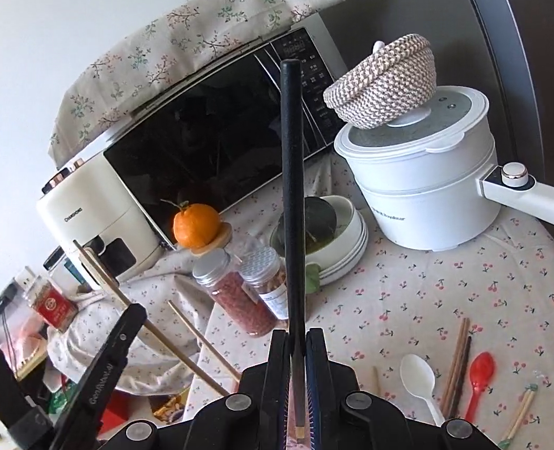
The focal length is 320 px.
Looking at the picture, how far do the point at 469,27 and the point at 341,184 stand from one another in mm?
427

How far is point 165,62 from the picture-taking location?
481 millimetres

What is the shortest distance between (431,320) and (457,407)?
12.0cm

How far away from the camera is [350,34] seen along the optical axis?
70.8 centimetres

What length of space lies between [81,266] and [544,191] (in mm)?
855

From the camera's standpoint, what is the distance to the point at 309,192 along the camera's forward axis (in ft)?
2.267

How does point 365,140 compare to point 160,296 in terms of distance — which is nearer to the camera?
point 365,140

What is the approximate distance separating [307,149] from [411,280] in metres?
0.331

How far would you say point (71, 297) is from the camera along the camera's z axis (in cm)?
71.8

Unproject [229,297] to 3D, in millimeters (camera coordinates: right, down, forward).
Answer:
(-67, 100, 441)

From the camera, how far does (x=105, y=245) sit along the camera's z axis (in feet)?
2.111

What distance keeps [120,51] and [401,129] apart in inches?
18.65

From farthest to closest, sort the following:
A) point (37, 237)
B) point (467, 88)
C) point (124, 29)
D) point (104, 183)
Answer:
point (37, 237) > point (124, 29) > point (104, 183) > point (467, 88)

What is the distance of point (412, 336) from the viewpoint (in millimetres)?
349

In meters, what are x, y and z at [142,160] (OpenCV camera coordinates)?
(-0.248, -0.122, 0.554)

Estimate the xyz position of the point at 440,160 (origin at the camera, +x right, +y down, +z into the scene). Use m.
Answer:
(0.186, -0.078, 0.335)

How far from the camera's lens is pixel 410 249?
18.29 inches

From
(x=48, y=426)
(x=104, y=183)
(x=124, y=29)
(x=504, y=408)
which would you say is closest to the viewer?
(x=48, y=426)

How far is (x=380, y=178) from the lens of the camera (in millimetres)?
389

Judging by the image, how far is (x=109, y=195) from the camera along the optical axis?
64.0cm

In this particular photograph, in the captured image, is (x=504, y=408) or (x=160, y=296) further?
(x=160, y=296)

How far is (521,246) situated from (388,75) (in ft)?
0.939
